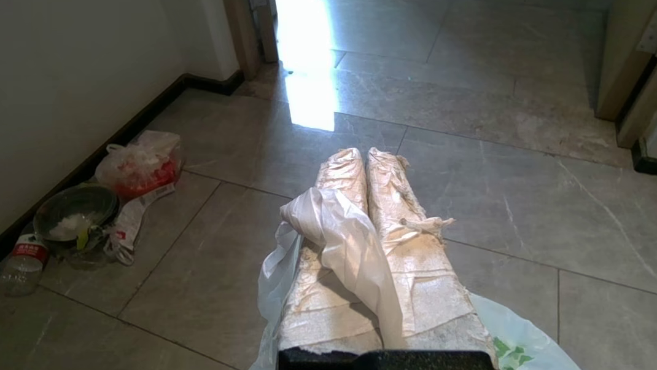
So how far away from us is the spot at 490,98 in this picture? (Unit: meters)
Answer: 1.26 m
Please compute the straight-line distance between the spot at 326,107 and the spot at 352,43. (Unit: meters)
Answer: 0.44 m
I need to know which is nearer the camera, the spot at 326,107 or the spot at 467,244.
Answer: The spot at 467,244
